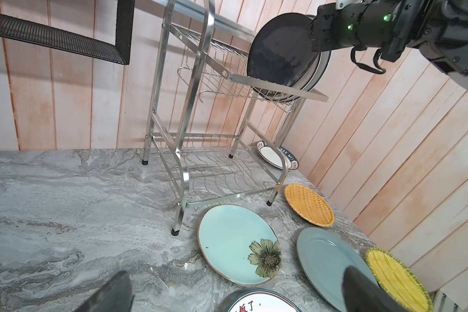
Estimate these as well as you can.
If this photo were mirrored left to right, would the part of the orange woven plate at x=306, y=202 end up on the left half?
yes

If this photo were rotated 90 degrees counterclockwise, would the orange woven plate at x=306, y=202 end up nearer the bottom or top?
top

